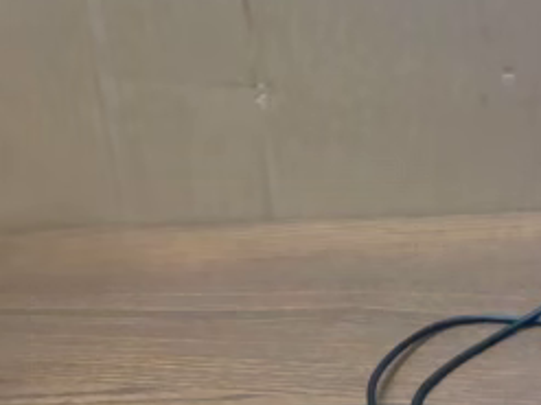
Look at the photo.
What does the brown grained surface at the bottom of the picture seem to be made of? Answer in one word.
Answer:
Wood
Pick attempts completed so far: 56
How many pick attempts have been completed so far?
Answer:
56 pick attempts have been completed so far.
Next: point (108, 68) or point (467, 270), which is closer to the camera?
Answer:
point (467, 270)
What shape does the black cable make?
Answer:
A curved loop
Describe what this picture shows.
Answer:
A black cable lies curled on a brown wood-grain surface in front of a plain greyish-beige upright surface with a few marks on it.
